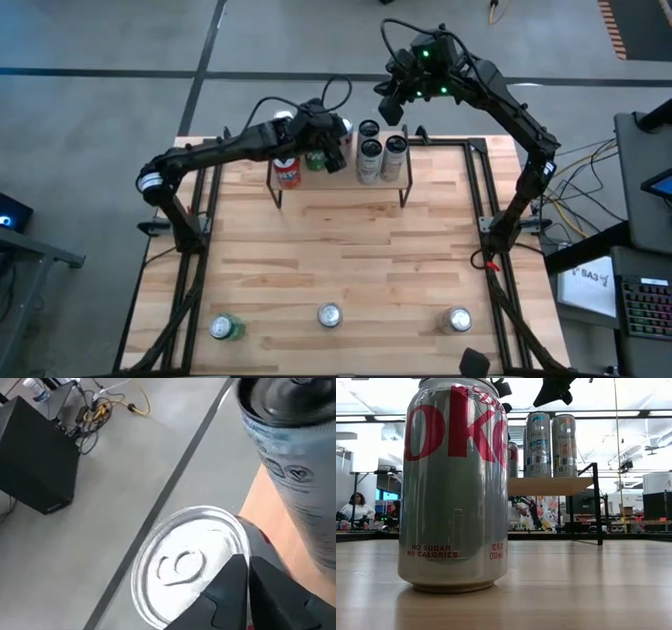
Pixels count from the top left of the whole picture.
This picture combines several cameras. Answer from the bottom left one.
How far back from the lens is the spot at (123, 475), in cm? Approximately 213.3 cm
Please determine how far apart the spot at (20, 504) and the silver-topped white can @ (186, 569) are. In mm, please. Approximately 2751 mm
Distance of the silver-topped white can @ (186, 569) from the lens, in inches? Approximately 4.9 in
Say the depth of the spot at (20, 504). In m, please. Approximately 2.628 m
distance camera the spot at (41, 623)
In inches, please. Approximately 71.6 in
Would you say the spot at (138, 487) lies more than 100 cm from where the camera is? Yep
